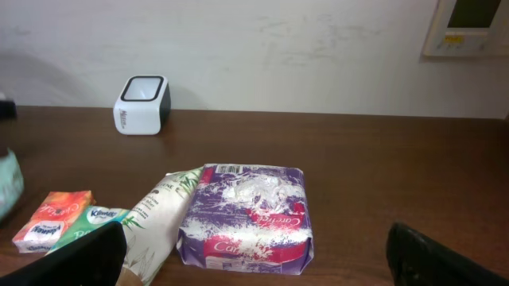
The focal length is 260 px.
How far must you still advance to be level with the purple pack? Use millimetres. Roughly is fine.
110 millimeters
Could you work out how far sideways the hand must move to line up with the purple pack? Use millimetres. Roughly is fine.
6 millimeters to the left
